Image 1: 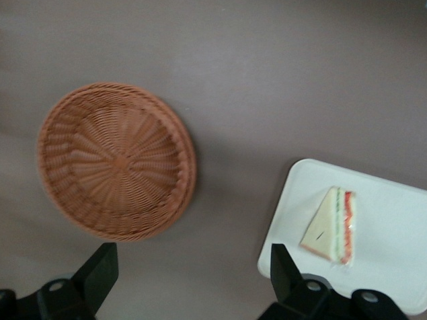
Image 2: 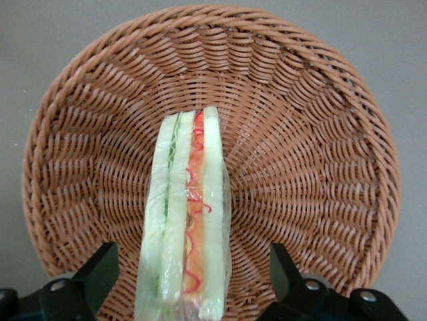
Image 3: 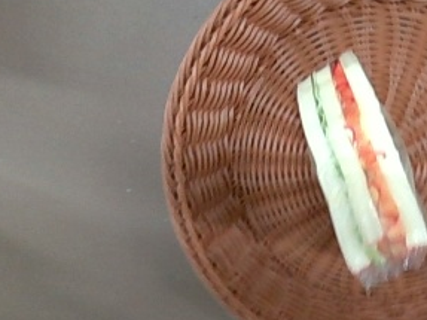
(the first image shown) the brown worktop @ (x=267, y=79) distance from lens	0.477 m
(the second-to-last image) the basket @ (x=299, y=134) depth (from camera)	0.228 m
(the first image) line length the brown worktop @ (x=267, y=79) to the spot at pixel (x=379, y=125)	0.227 m
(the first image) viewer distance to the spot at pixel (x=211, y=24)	0.464 m
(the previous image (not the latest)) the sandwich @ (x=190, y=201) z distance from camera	0.163 m
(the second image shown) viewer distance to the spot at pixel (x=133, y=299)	0.244 m
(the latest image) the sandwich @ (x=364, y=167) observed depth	0.333 m
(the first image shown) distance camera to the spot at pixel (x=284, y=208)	0.522 m
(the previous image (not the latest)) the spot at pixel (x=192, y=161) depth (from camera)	0.177 m
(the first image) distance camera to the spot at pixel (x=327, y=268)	0.544 m
